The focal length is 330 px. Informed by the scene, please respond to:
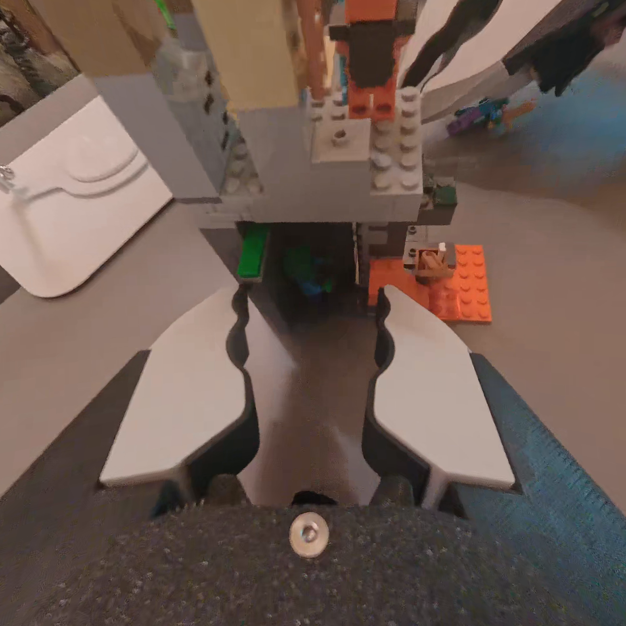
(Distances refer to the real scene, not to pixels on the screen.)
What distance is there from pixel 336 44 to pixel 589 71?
268 millimetres

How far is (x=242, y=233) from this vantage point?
0.415ft

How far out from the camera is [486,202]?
20.4 centimetres

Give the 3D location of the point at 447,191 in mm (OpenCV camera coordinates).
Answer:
(51, -46, 122)

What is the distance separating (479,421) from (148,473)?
6.9 cm

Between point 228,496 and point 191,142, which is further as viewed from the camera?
point 191,142

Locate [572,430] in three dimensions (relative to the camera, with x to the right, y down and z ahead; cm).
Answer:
(11.8, 5.3, 14.7)

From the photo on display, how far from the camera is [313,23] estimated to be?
67 mm

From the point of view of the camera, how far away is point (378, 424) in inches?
2.79

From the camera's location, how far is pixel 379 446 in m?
0.072

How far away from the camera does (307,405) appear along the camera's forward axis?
170 millimetres

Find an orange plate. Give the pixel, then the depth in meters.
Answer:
(468,283), 0.179 meters

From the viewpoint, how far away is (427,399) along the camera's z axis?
0.077m

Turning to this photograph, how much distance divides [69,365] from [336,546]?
216 millimetres

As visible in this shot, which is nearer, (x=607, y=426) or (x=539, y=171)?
(x=607, y=426)

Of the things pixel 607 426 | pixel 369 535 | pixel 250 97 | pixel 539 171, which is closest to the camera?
pixel 369 535

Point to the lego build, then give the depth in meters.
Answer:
[296,158], 0.089 meters

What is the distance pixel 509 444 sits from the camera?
0.067 m

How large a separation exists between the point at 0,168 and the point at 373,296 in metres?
0.298
